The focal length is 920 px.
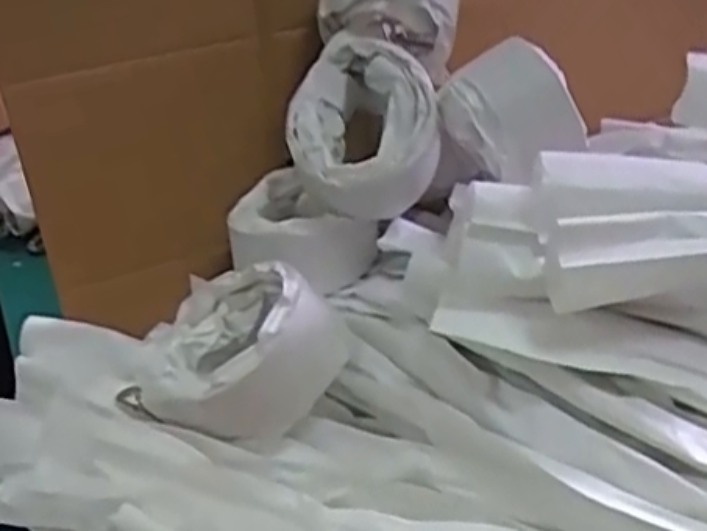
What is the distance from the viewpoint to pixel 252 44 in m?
0.60

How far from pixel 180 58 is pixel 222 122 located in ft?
0.60

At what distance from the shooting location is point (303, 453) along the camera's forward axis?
1.589ft

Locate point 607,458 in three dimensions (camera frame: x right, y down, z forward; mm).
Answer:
(117, 88, 417)

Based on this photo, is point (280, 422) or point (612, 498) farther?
point (280, 422)

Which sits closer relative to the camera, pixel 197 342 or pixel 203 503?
pixel 203 503

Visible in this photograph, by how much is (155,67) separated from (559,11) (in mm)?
434

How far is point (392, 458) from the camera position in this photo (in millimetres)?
463

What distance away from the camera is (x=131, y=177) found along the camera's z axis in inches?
34.68

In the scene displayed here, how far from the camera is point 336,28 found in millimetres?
542

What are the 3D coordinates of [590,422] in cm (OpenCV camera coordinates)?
(11.4, 7.5, 43.6)

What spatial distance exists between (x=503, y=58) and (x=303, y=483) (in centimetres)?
25.0

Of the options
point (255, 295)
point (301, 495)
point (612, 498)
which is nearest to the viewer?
point (612, 498)

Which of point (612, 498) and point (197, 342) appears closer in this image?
point (612, 498)

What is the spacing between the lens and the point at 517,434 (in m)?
0.43

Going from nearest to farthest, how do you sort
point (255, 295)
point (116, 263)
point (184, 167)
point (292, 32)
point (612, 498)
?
point (612, 498)
point (255, 295)
point (292, 32)
point (184, 167)
point (116, 263)

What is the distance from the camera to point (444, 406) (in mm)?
464

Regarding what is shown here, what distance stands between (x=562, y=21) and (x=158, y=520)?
63.8cm

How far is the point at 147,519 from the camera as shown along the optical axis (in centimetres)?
45.9

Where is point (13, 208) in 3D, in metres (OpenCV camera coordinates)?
(-0.306, -0.051, 0.841)

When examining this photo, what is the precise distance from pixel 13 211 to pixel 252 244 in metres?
0.38

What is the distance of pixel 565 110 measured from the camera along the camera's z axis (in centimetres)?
49.0

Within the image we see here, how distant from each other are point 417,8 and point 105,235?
0.59m
